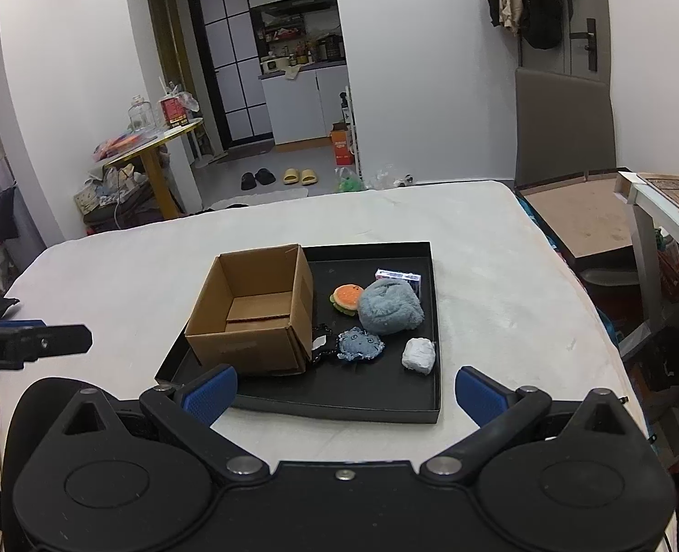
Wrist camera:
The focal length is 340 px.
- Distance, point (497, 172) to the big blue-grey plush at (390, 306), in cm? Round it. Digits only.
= 167
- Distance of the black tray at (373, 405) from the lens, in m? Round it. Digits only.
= 0.40
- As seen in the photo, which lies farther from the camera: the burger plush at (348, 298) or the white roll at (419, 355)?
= burger plush
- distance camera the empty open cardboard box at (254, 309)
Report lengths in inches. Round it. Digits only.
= 22
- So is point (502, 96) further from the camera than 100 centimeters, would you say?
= Yes.
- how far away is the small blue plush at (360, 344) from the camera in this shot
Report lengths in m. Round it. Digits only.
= 0.46
